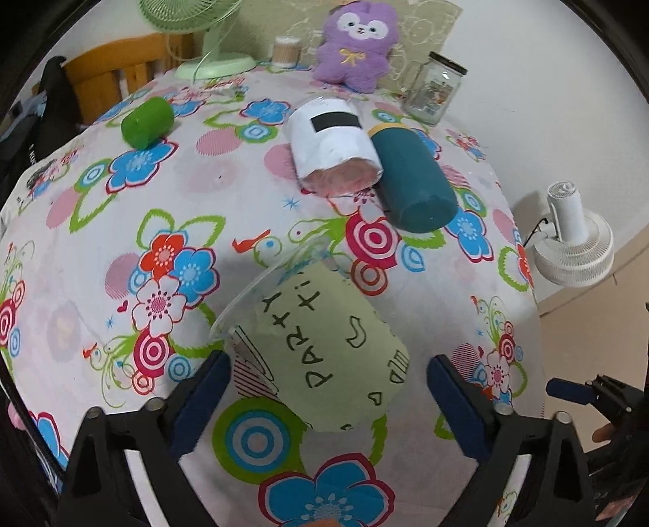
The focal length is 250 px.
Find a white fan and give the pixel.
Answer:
(576, 247)

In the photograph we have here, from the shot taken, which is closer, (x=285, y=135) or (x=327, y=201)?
(x=327, y=201)

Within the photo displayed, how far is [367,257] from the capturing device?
0.192 metres

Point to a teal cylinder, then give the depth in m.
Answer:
(414, 178), 0.181 m

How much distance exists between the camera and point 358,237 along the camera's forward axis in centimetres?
20.0

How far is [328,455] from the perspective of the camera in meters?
0.124

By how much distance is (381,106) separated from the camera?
0.355 metres

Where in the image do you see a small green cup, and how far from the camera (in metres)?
(148, 122), 0.170 metres

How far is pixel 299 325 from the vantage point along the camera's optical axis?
0.290 ft

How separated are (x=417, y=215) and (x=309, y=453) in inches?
7.51

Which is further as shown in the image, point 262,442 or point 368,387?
point 262,442

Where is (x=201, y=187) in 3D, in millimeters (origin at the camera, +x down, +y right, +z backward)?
(-84, -110, -188)

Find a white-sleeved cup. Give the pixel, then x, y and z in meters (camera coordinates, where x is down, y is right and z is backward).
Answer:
(333, 146), at (-0.100, 0.005, -0.163)

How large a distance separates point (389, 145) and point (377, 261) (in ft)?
0.364

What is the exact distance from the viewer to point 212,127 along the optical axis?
23.1 centimetres

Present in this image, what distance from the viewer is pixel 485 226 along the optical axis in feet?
0.859

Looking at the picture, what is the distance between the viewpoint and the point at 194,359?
0.131 metres

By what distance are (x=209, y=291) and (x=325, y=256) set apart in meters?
0.086

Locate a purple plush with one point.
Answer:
[353, 45]

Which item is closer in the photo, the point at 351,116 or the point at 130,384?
the point at 130,384

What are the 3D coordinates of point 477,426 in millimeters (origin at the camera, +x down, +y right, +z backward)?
(48, 50, -62)

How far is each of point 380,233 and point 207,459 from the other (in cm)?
21.2
